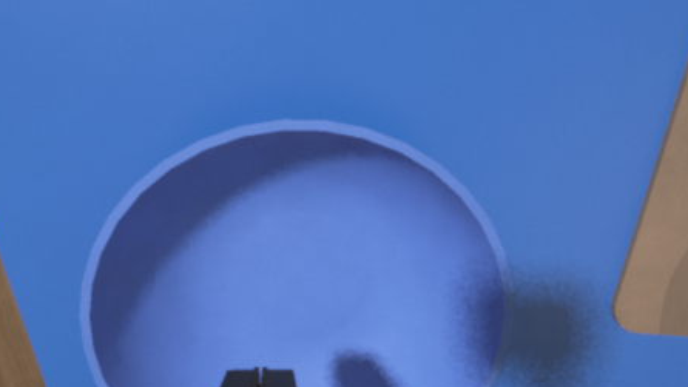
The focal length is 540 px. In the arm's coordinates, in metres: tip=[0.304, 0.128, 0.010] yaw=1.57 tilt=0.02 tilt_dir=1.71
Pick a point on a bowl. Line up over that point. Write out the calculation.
Bowl: pixel (301, 293)
Spot straight below the gripper: (271, 259)
Gap right in the picture ≈ 0.011 m
Gap up in the picture ≈ -0.015 m
Picture right, in the arm's axes = (cos(yaw), sin(yaw)) = (cos(1.57), sin(1.57)) = (0.001, 1.000)
Picture up, in the arm's axes = (-sin(yaw), cos(yaw)) = (-1.000, 0.001)
Move = gap right * picture right + gap up * picture up = 0.011 * (0.001, 1.000) + (-0.015) * (-1.000, 0.001) = (0.015, 0.011) m
New position = tip + move = (0.304, 0.128) + (0.015, 0.011) = (0.319, 0.139) m
Distance to move = sqrt(0.015^2 + 0.011^2) = 0.019 m
Lined up before moving (within 0.02 m)? 0.019 < 0.02, so yes
